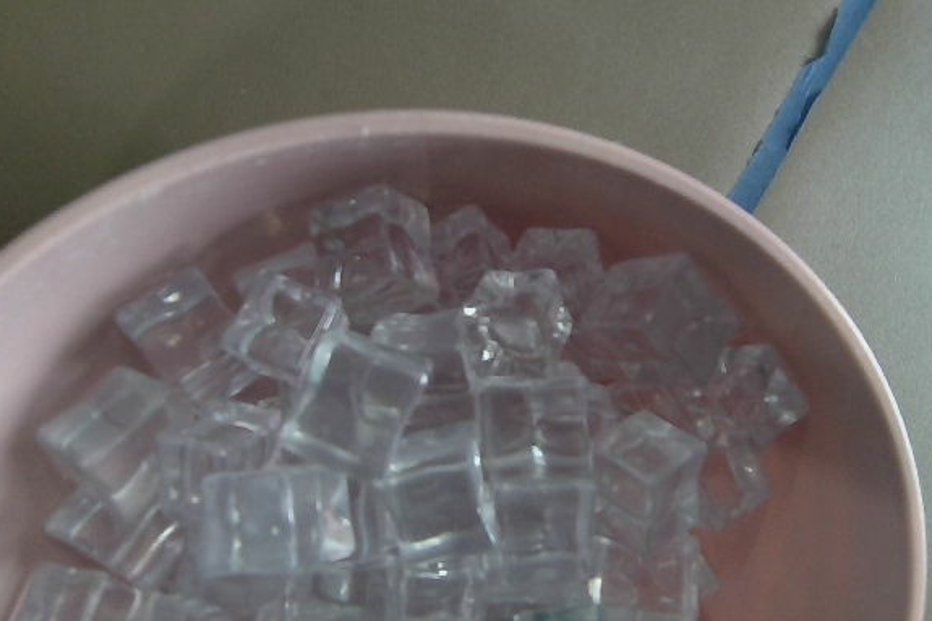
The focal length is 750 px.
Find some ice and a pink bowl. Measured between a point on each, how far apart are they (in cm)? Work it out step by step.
Ice: at (271, 521), depth ≈ 14.9 cm
Pink bowl: at (822, 569), depth ≈ 17.4 cm
Offset across the image ≈ 12.2 cm
Depth offset = 17.4 - 14.9 = 2.5 cm
Total distance = √(offset across the image² + depth offset²) = √(12.2² + 2.5²) = 12.5 cm
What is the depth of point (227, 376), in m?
0.168
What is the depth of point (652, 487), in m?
0.168
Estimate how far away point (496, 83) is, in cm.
21.5
